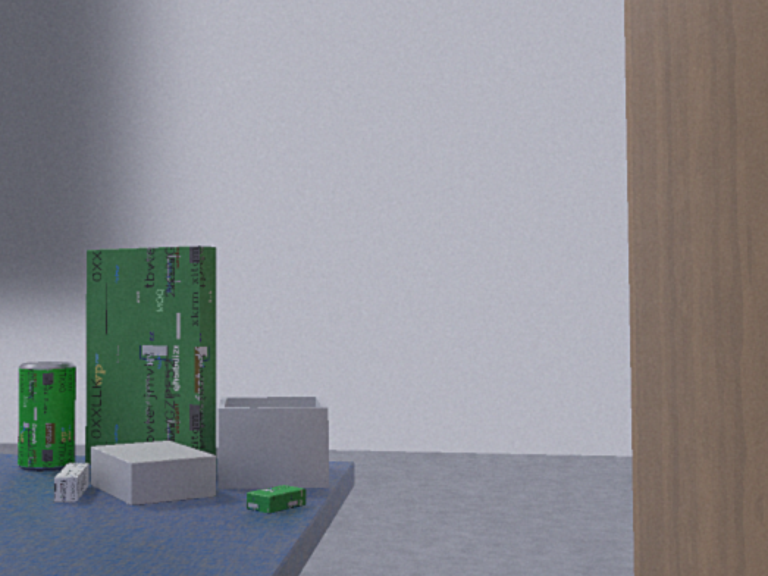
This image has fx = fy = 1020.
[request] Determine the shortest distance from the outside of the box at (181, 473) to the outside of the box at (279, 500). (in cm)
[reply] 7
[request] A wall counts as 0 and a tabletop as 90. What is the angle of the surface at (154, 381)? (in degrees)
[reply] 0
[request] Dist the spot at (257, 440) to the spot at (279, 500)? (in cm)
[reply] 12
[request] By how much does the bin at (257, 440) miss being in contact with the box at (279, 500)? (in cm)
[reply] 7
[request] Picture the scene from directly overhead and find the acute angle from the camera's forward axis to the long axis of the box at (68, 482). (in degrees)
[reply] 9
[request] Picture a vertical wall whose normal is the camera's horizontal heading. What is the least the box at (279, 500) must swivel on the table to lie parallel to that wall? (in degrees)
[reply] 53
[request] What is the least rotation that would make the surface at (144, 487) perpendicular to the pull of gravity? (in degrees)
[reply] 90
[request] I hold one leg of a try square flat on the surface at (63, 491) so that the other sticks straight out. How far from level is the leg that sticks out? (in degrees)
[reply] 0
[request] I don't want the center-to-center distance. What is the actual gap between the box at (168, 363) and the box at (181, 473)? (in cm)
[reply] 2
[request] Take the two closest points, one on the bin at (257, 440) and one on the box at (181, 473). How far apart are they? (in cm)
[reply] 2
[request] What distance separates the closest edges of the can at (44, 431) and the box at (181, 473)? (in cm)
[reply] 11
